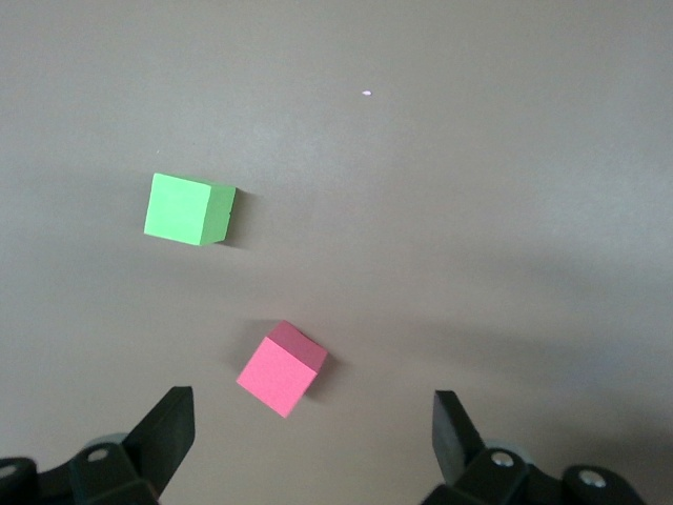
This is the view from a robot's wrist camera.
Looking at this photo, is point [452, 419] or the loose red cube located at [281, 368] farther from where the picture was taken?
The loose red cube located at [281, 368].

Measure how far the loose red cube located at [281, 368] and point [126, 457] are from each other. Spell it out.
Twenty-nine centimetres.

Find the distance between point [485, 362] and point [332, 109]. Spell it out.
Thirty centimetres.

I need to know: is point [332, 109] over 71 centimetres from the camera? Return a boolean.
False

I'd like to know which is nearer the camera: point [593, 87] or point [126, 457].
Point [126, 457].

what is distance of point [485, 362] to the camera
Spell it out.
Forty-two centimetres.

